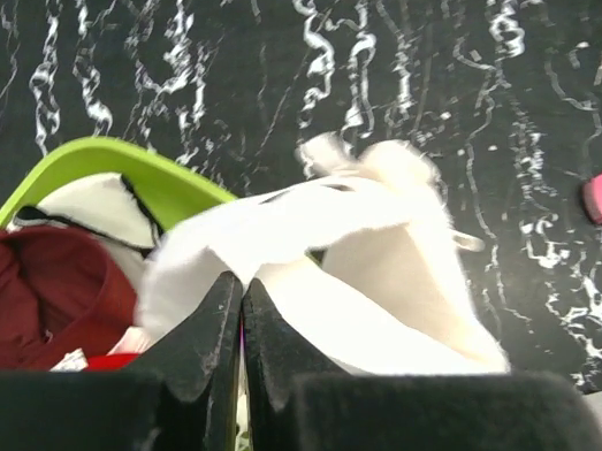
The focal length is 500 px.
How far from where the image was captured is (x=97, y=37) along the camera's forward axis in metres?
0.482

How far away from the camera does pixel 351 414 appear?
0.106 ft

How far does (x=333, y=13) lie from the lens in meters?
0.476

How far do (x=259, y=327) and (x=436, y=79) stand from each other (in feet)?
1.346

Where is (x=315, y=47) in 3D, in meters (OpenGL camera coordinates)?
(0.013, 0.167, -0.469)

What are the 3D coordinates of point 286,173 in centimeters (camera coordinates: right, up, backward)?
(-1.4, 4.7, -44.5)

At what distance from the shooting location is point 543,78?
0.454 meters

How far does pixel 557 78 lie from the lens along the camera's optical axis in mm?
453

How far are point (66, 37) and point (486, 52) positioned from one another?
0.408m

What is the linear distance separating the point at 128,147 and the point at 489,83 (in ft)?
1.037

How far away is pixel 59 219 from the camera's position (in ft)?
1.123

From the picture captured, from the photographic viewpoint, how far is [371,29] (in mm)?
470

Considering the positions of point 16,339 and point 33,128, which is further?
point 33,128

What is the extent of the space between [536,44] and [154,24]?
357mm

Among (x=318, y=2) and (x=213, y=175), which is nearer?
(x=213, y=175)

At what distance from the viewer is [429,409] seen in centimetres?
3.3

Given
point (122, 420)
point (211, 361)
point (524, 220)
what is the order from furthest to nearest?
point (524, 220)
point (211, 361)
point (122, 420)

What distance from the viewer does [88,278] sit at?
0.368 meters

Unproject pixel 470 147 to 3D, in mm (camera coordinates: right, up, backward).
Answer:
(144, 67, -443)

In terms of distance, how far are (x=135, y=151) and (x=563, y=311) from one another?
357 mm

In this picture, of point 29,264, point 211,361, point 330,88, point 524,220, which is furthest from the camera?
point 330,88

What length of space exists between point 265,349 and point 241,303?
0.031 m

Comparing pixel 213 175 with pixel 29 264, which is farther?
pixel 213 175
